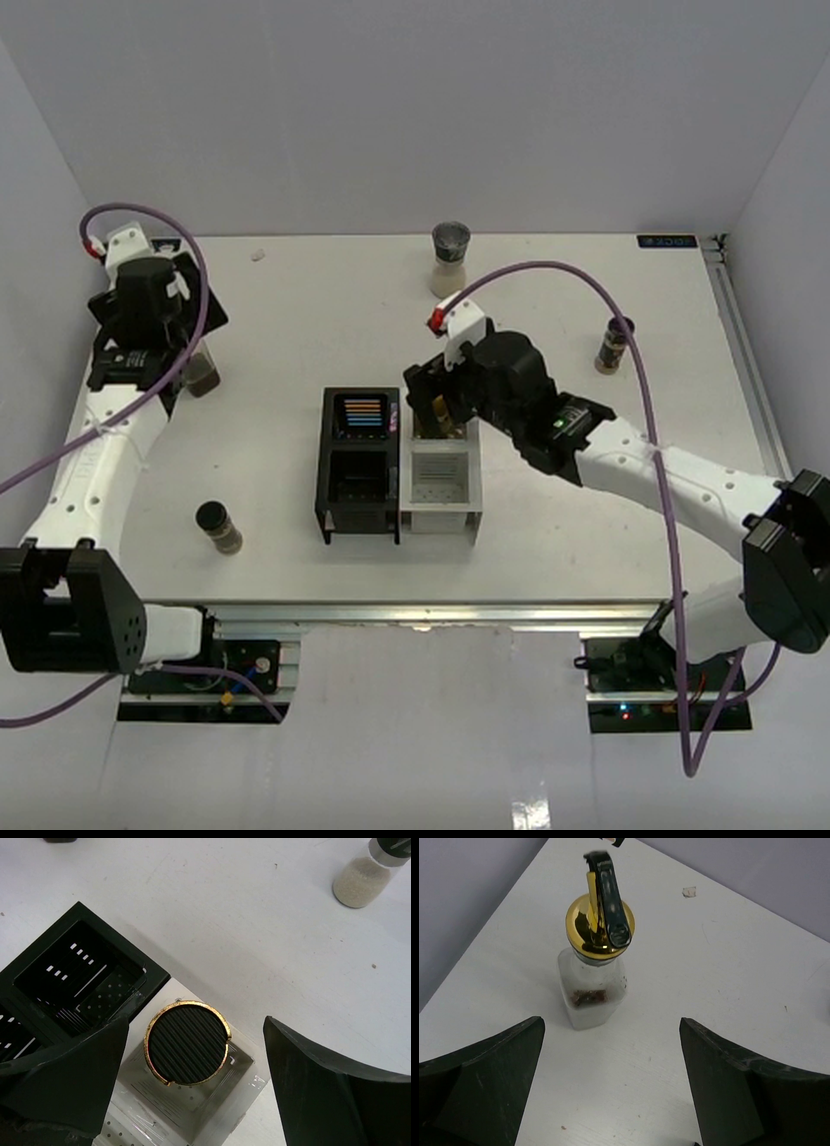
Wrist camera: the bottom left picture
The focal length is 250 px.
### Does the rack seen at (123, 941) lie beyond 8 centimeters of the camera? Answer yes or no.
yes

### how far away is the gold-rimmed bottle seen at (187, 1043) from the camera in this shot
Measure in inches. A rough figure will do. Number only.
5

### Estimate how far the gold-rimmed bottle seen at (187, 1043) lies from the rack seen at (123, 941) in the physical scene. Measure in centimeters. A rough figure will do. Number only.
12

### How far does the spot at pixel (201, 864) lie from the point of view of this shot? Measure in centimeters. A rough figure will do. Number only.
38

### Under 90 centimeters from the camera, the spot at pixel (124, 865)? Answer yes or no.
yes

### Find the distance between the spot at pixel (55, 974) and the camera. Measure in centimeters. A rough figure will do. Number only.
24

